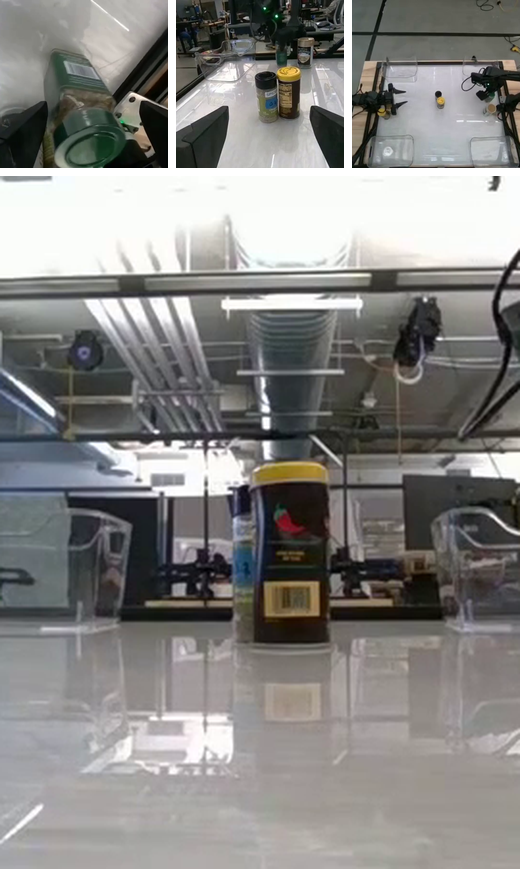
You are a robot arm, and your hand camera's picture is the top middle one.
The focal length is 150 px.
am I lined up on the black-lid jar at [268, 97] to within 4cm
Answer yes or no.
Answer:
no
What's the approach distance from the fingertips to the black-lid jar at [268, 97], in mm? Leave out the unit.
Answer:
183
